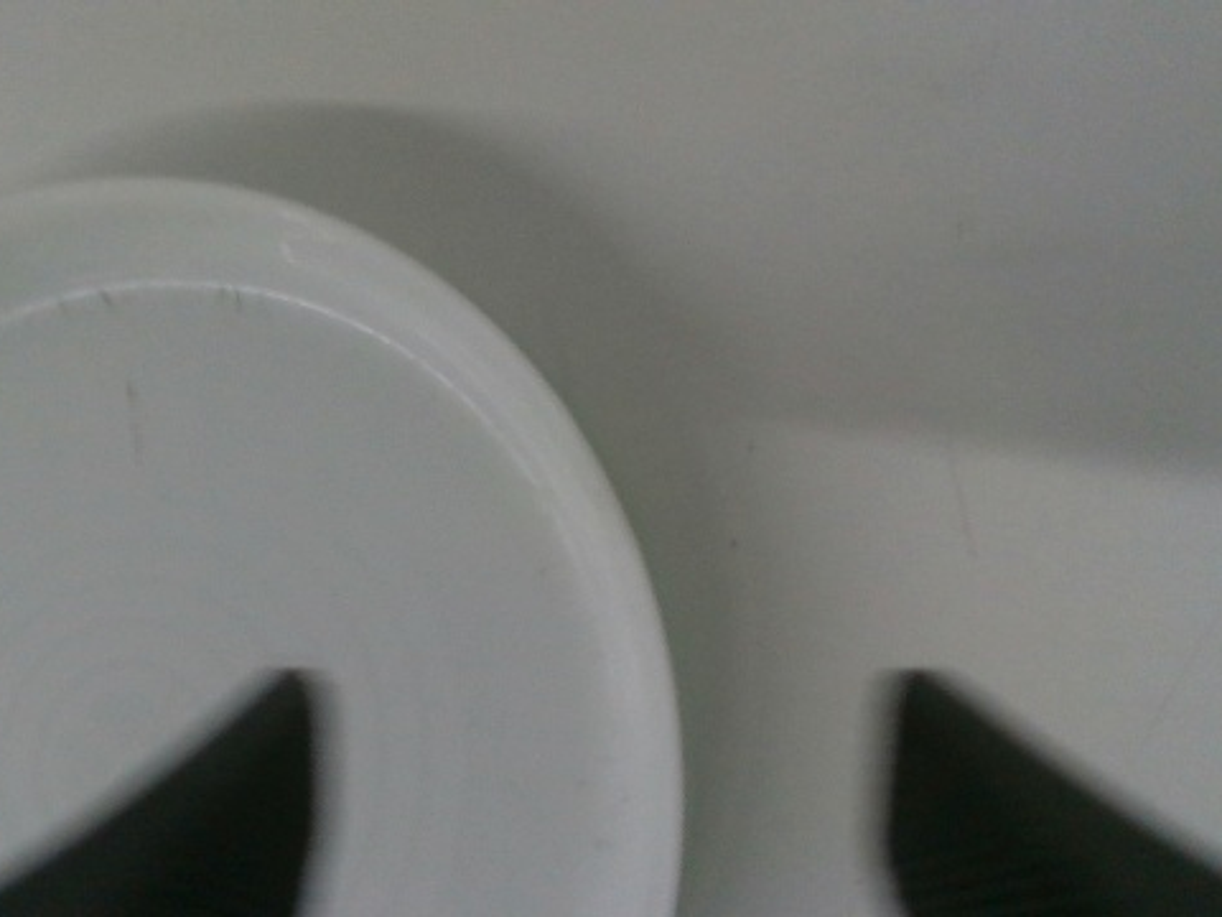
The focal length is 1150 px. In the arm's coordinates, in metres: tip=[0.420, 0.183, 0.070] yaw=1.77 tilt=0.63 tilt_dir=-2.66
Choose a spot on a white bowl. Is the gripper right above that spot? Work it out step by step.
White bowl: at (100, 564)
Spot straight below the gripper: (648, 771)
Error right in the image ~ -0.092 m
Error up in the image ~ 0.034 m
Image right, in the arm's axes = (cos(yaw), sin(yaw)) = (cos(1.77), sin(1.77)) = (-0.198, 0.980)
Image up, in the arm's axes = (-sin(yaw), cos(yaw)) = (-0.980, -0.198)
Move = error right * image right + error up * image up = -0.092 * (-0.198, 0.980) + 0.034 * (-0.980, -0.198) = (-0.015, -0.097) m
Goal = tip + move = (0.420, 0.183) + (-0.015, -0.097) = (0.405, 0.086) m
Length of the move = sqrt((-0.015)**2 + (-0.097)**2) = 0.098 m
Lined up (within 0.02 m)? 0.098 >= 0.02, so no
